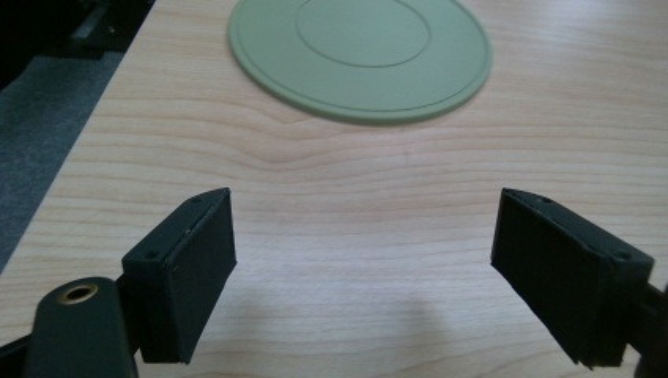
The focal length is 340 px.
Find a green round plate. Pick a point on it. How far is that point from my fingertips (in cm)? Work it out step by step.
Where the fingertips would meet: at (363, 211), depth ≈ 11.4 cm
Green round plate: at (369, 60), depth ≈ 19.0 cm
Ahead = object depth - fingertip depth = 19.0 - 11.4 = 7.6 cm
Right of the fingertips ≈ 1.0 cm
Down from the fingertips ≈ -7.9 cm
Distance = √(ahead² + right² + down²) = √(7.6² + 1.0² + (-7.9)²) = 11.0 cm
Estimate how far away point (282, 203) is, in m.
0.14
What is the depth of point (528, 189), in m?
0.15
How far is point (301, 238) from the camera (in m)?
0.13
